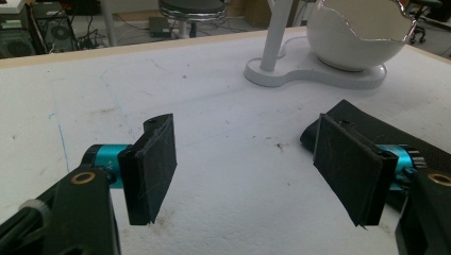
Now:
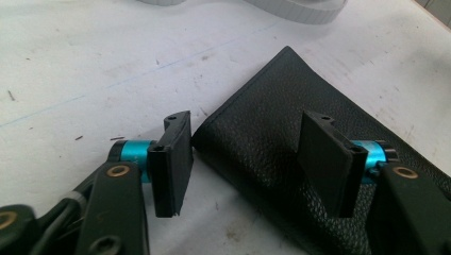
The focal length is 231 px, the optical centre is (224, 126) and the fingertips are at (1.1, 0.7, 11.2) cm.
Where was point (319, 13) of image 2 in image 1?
[366, 82]
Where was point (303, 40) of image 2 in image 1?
[357, 98]
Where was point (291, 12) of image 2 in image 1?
[346, 84]
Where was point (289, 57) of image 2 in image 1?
[348, 105]
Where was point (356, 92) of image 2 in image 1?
[401, 125]
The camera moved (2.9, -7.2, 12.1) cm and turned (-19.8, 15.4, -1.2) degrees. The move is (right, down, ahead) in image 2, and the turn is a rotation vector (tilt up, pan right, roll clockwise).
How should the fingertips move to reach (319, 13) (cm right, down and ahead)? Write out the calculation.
Match in image 1: (366, 82)
Lens distortion: small
With the camera's turn undone = (366, 82) rotated by (19.8, -15.4, 1.2) degrees = (304, 4)
Shift in x = 304 − 319 = -15 px
Pixels from centre = 304 − 224 = 80 px
Depth = (focal length × move right − pixels from centre × move ahead) / shift = (231 × 2.9 − 80 × 12.1) / (-15) = (669.9 − 968) / (-15) = -298.1 / (-15) = 19.9 cm
Right of the camera ≈ 8.3 cm
Down from the camera ≈ -9.9 cm
From the fingertips = (right, down, depth) − fingertips = (8.3, -9.9, 19.9) − (1.1, 0.7, 11.2) = (7.2, -10.6, 8.7) cm
Is that point where the fingertips would close? no
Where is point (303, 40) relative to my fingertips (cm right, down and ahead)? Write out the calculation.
Match in image 1: (357, 98)
Lens distortion: small
With the camera's turn undone = (357, 98) rotated by (19.8, -15.4, 1.2) degrees = (294, 20)
Shift in y = 20 − 40 = -20 px
Pixels from centre = 20 − 126 = -106 px
Depth = (focal length × move down − pixels from centre × move ahead) / shift = (231 × (-7.2) − (-106) × 12.1) / (-20) = (-1663.2 − (-1282.6)) / (-20) = -380.6 / (-20) = 19.0 cm
Right of the camera = (x − centre x) × depth / focal length = (303 − 224) × 19.0 / 231 = 6.5 cm
Down from the camera = (y − centre y) × depth / focal length = (40 − 126) × 19.0 / 231 = -7.1 cm
From the fingertips = (right, down, depth) − fingertips = (6.5, -7.1, 19.0) − (1.1, 0.7, 11.2) = (5.4, -7.8, 7.8) cm
Is that point where the fingertips would close? no
